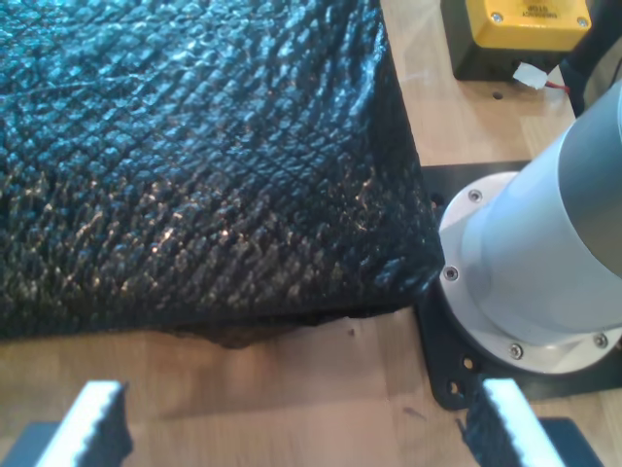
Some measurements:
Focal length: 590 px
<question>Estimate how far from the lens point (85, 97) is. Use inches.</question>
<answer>10.0 in.</answer>
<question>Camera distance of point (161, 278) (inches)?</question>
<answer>9.1 in.</answer>
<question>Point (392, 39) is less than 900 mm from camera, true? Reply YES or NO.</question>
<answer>YES.</answer>
